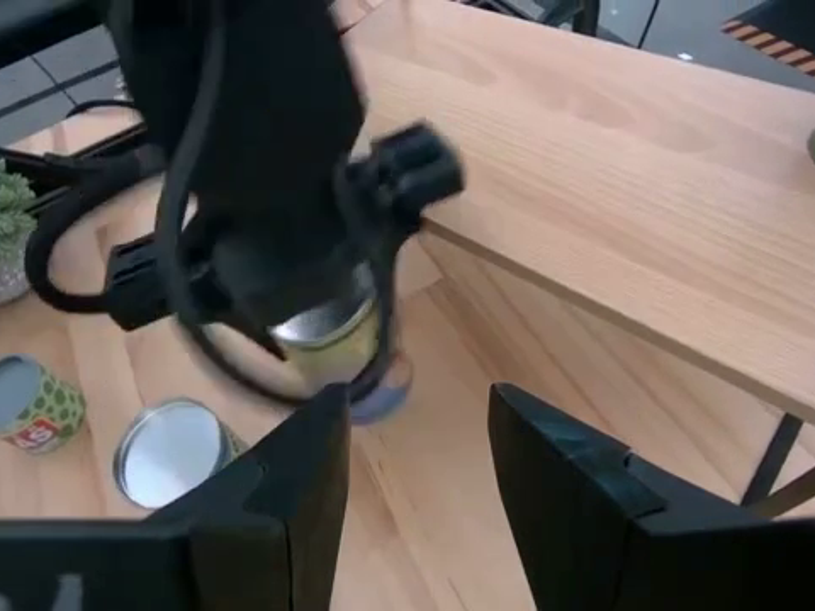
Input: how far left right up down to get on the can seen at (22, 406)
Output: 10.9 inches to the left / 6.3 inches down.
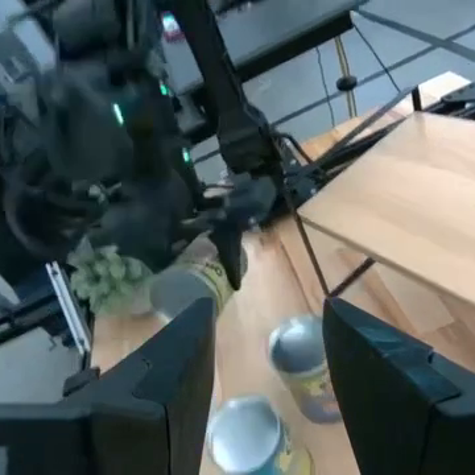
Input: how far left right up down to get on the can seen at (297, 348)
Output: 1.9 inches to the right / 7.1 inches down.
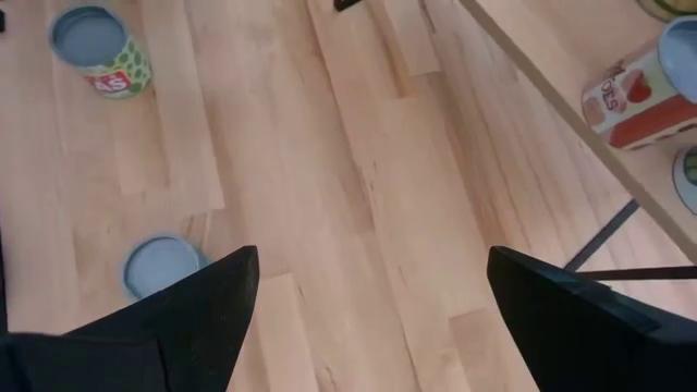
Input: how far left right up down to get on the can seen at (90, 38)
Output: 9.6 inches to the left / 3.1 inches up.
